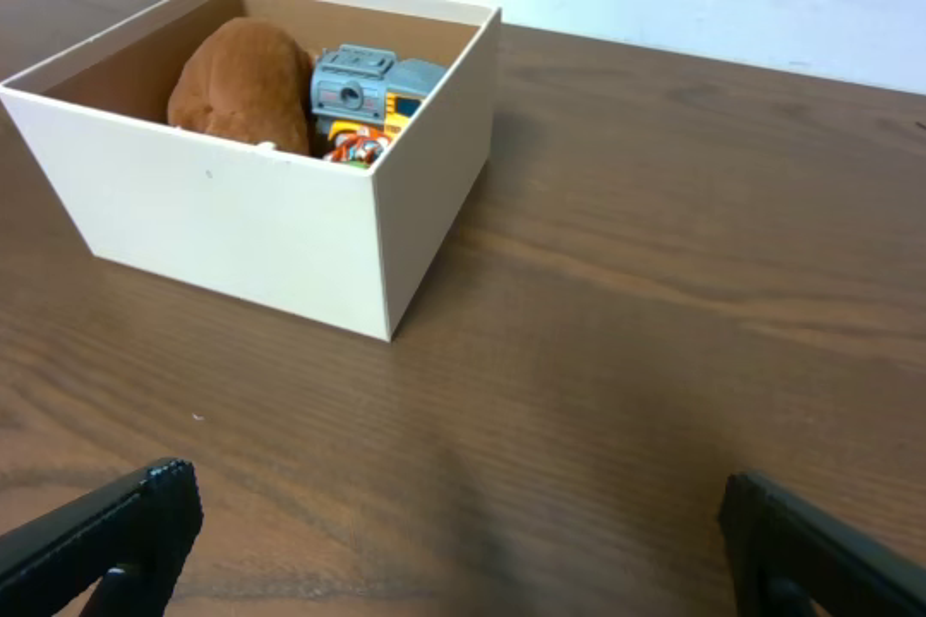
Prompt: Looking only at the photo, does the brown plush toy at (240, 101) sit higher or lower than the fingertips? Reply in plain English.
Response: In the photo, the brown plush toy at (240, 101) appears higher than the fingertips.

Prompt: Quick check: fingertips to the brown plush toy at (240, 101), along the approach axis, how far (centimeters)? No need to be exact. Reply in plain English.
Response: Depth-wise, along the approach, the brown plush toy at (240, 101) lies in front of the fingers by 26 cm.

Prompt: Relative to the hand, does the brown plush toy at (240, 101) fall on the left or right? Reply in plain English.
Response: With respect to the fingers, the brown plush toy at (240, 101) is located on the left.

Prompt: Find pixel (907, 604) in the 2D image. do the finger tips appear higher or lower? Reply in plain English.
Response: The finger tips are higher in the 2D image.

